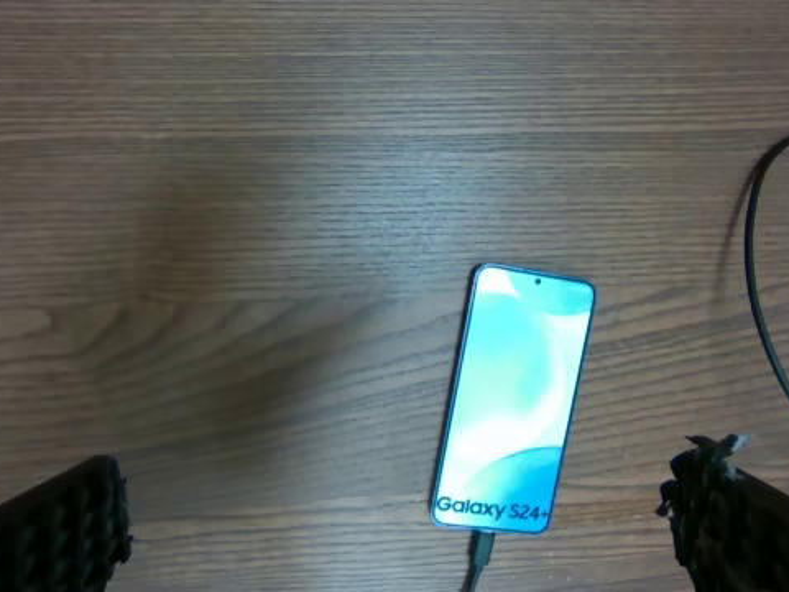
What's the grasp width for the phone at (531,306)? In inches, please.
2.9
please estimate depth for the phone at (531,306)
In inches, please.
12.2
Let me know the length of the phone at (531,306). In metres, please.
0.158
